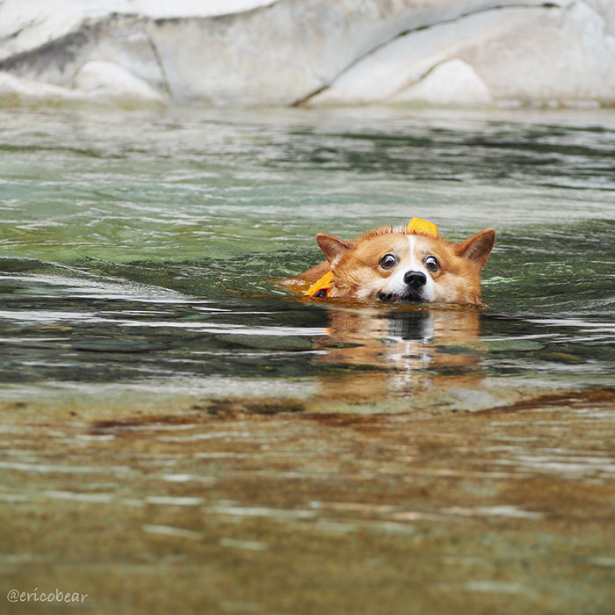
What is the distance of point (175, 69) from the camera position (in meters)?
20.8

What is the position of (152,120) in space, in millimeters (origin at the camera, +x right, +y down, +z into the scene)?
(-2620, -3155, 17328)

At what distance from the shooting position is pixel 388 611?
5.21 feet

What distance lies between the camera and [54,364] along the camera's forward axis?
333 centimetres

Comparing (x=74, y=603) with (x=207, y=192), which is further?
(x=207, y=192)

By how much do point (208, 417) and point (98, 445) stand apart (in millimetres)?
379

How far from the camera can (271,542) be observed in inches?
72.7

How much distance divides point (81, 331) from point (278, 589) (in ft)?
8.34

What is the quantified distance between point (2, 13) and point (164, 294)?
54.2 feet

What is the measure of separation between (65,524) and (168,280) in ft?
13.0

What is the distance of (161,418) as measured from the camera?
8.77 feet

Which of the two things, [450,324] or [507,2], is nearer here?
[450,324]

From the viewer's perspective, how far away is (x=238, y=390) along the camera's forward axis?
3.05 metres

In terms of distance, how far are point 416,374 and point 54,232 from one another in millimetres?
4479

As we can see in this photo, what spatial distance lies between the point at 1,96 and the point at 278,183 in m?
10.9

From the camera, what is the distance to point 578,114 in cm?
2045

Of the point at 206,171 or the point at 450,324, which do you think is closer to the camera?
the point at 450,324

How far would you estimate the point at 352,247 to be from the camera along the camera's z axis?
5809mm

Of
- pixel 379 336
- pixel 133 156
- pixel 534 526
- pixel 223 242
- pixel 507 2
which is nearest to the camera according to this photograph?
pixel 534 526

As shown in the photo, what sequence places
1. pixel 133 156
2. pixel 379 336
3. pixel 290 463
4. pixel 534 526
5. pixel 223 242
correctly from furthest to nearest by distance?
pixel 133 156, pixel 223 242, pixel 379 336, pixel 290 463, pixel 534 526

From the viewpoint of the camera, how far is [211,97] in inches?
830

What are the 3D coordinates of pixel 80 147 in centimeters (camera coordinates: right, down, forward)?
(-280, -198, 1265)

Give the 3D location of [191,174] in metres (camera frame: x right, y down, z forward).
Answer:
(-1.20, -1.38, 10.66)
